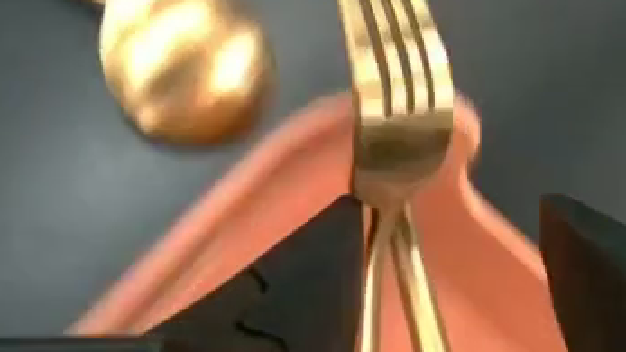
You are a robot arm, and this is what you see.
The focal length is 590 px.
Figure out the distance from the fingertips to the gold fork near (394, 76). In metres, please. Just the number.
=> 0.031
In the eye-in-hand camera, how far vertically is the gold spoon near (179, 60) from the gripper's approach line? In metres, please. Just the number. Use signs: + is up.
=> 0.012
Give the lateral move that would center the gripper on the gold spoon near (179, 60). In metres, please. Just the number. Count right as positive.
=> -0.077
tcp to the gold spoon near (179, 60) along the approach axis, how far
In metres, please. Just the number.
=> 0.073
